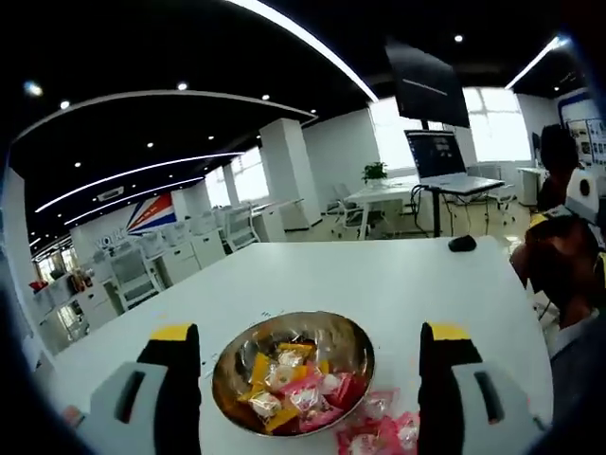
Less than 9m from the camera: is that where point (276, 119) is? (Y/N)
Y
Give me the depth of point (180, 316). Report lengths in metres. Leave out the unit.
0.48
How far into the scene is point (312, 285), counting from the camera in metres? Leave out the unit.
0.54
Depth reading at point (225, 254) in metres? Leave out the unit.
2.38
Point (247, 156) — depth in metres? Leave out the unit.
5.42
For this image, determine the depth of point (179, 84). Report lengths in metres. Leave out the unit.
1.53
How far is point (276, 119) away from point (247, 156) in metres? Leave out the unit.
1.63
